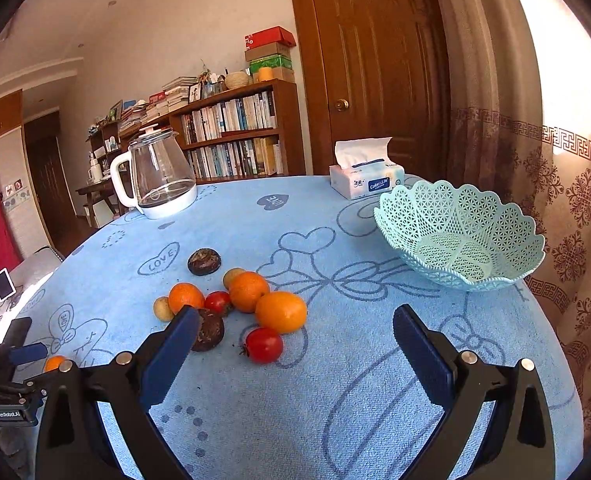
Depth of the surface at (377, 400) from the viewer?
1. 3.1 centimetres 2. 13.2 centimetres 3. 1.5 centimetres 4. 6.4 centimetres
2
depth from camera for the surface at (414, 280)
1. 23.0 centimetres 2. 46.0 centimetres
1
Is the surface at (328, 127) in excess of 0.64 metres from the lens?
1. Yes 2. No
1
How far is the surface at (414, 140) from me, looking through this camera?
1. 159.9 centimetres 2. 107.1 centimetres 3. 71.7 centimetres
2
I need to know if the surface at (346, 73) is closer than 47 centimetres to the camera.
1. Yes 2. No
2
